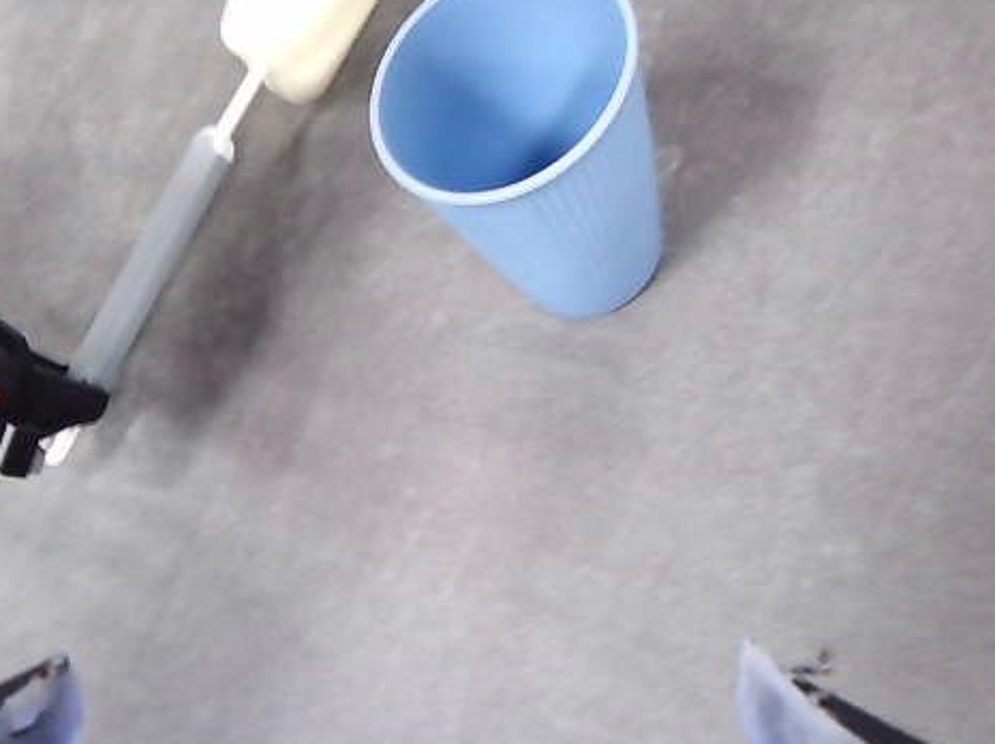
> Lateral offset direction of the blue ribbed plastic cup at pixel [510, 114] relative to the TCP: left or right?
Right
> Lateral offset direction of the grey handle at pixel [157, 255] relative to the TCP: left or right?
Left
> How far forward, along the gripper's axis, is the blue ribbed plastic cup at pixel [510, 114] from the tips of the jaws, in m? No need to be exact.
About 0.25 metres
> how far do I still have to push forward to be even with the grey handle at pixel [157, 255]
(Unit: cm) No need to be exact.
About 36 centimetres
